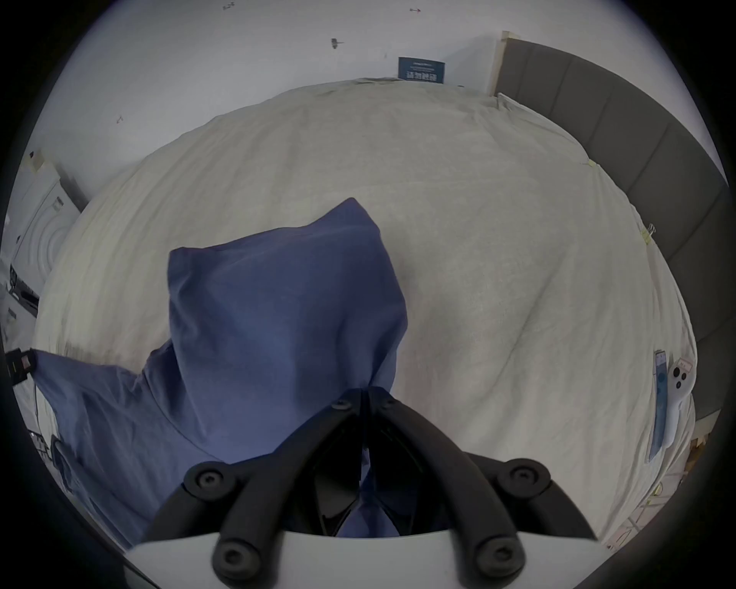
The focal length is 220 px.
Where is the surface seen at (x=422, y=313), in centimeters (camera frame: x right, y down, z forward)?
(3.5, 1.2, 13.6)

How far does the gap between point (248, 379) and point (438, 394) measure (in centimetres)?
11.9

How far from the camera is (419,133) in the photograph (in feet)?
0.801

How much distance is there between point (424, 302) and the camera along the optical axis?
0.139 m

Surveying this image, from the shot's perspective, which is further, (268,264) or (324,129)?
(324,129)

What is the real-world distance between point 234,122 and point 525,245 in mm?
636

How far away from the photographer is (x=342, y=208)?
0.170 metres

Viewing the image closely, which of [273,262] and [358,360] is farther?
[273,262]

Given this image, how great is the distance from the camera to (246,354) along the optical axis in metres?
0.127

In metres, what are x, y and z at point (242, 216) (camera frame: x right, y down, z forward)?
(-0.120, -0.075, 0.178)

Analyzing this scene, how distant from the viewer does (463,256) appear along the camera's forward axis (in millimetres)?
153

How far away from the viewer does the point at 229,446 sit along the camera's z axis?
0.339 feet

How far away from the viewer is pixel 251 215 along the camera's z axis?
17.8cm

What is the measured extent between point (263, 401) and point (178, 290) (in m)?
0.118

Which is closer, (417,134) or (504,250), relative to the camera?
(504,250)

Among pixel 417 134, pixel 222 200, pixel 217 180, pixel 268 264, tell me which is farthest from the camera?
pixel 417 134

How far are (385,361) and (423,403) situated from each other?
0.034 m

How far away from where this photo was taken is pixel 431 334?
13.0 cm

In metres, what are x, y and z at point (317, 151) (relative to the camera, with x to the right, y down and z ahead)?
(-0.061, -0.174, 0.224)

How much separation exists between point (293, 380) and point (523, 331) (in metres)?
0.157

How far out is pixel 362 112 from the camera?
11.60 inches

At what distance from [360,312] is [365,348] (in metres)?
0.022

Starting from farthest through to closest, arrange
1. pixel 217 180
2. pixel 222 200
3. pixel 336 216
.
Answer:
1. pixel 217 180
2. pixel 222 200
3. pixel 336 216
